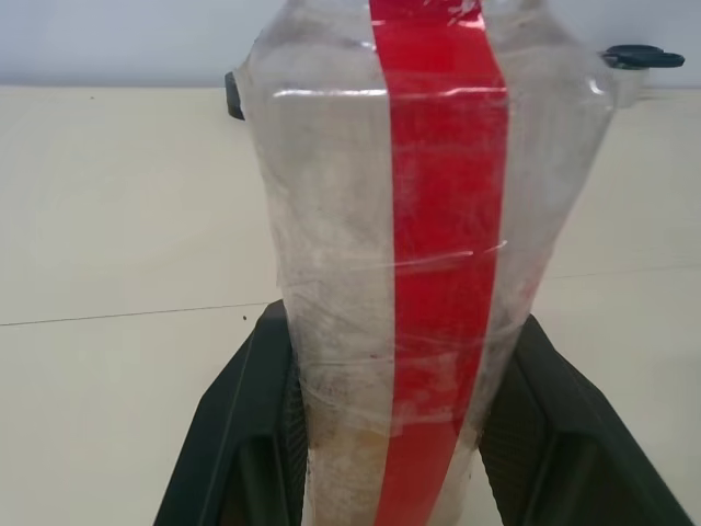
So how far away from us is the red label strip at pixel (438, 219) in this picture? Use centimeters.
5.7 centimeters
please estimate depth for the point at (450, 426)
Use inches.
2.6 inches
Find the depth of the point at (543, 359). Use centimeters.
6.4 centimeters
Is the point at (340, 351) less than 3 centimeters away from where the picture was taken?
no
